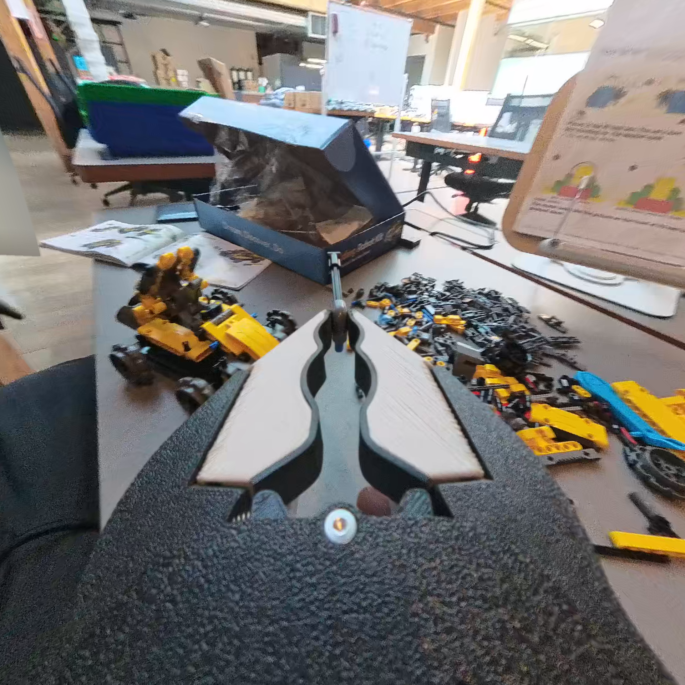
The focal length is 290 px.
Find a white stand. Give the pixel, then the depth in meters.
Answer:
[646, 298], 0.432 meters

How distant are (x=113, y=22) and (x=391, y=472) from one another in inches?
308.63

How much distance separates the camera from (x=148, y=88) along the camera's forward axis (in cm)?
64.3

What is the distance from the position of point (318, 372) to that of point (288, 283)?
1.119 ft

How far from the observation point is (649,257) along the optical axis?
35.7 cm

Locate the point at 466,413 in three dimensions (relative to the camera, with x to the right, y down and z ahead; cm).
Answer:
(3.4, 2.0, 8.0)

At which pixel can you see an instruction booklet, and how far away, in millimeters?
(122, 240), 461 millimeters

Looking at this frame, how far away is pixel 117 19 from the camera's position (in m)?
4.661

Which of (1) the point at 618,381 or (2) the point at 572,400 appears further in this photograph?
(1) the point at 618,381

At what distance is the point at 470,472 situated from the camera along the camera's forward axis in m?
0.065

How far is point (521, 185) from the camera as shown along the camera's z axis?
1.353ft

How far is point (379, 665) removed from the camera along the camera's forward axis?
38 millimetres

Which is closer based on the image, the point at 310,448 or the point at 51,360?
the point at 310,448

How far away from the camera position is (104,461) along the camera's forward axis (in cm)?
20.5

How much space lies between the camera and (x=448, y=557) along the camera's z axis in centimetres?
4.8

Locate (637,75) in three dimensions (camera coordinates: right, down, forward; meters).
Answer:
(0.361, -0.328, 0.352)

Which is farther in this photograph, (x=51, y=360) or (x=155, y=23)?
(x=155, y=23)

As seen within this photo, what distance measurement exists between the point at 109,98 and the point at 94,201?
10.354ft

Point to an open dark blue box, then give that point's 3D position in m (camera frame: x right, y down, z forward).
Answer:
(296,192), at (-0.078, -0.256, 0.491)

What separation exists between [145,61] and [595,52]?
7.391 m
